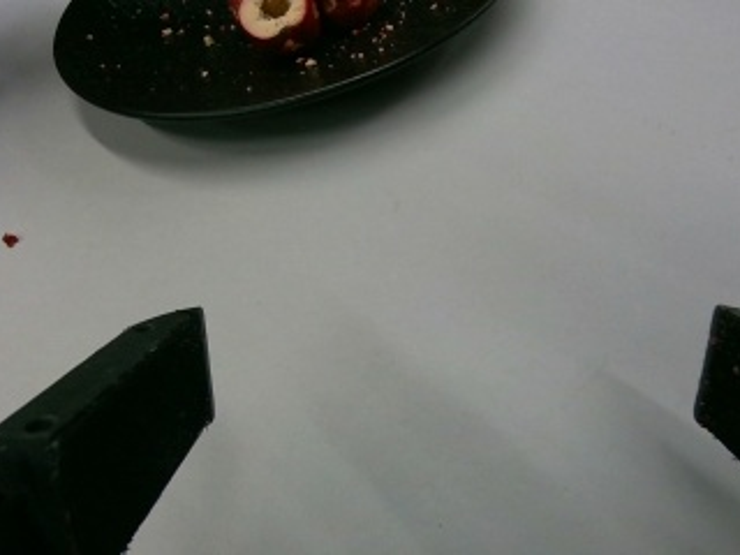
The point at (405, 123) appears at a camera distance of 183 millimetres.
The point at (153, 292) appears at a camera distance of 160 millimetres.
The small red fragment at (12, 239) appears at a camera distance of 189 millimetres.
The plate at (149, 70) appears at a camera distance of 212 millimetres.
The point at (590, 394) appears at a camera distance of 113 millimetres.
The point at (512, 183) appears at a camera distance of 155 millimetres.
